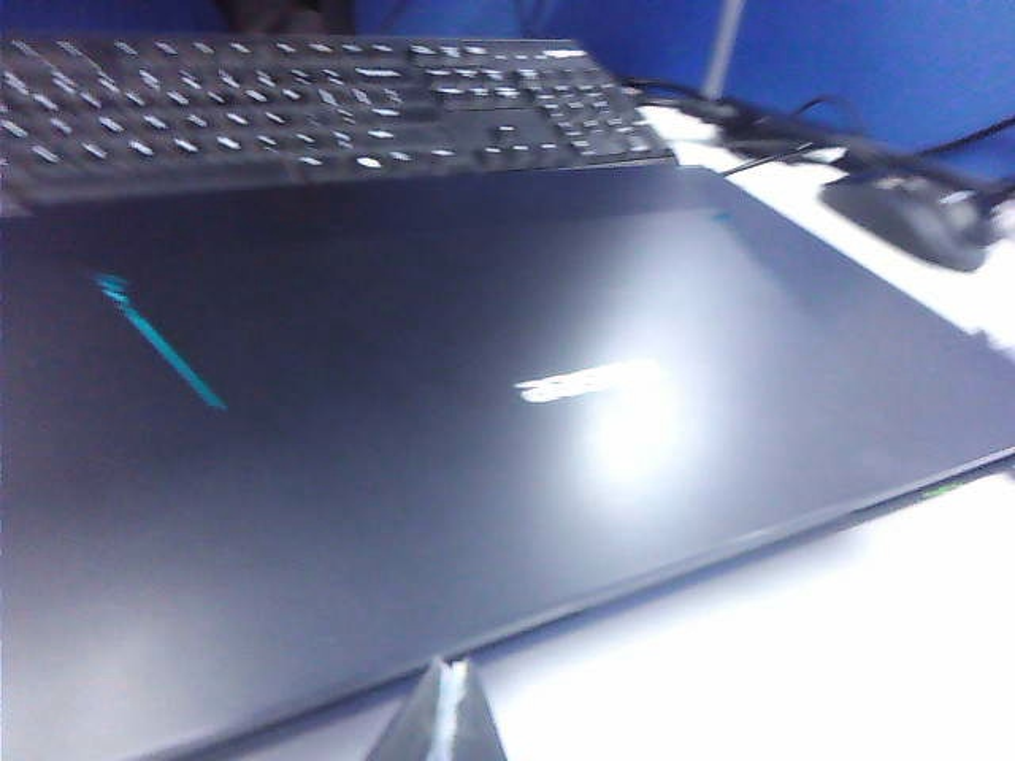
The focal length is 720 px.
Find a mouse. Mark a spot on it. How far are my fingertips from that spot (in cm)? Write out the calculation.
Where the fingertips would meet: at (450, 671), depth ≈ 9.5 cm
Mouse: at (939, 222), depth ≈ 39.4 cm
Ahead = object depth - fingertip depth = 39.4 - 9.5 = 29.9 cm
Right of the fingertips ≈ 23.7 cm
Down from the fingertips ≈ -12.5 cm
Distance = sqrt(ahead^2 + right^2 + down^2) = sqrt(29.9^2 + 23.7^2 + (-12.5)^2) = 40.1 cm
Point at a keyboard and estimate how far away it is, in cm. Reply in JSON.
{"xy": [111, 118], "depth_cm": 34.0}
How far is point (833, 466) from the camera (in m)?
0.21
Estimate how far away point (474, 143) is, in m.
0.41
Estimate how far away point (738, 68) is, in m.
0.80
